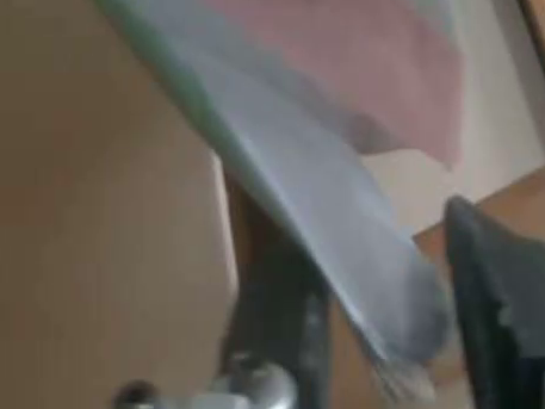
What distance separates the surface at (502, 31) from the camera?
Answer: 16.7 inches
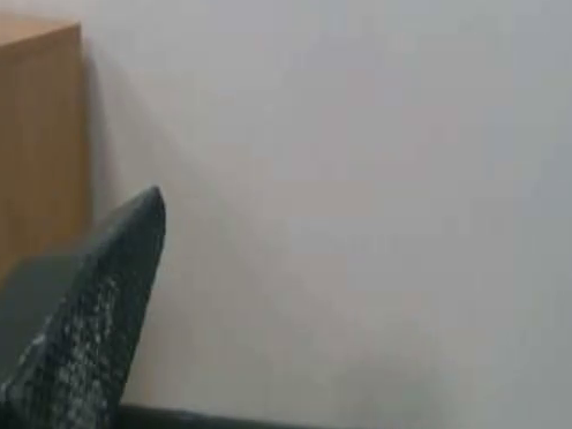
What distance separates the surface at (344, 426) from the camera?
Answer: 30.6 inches
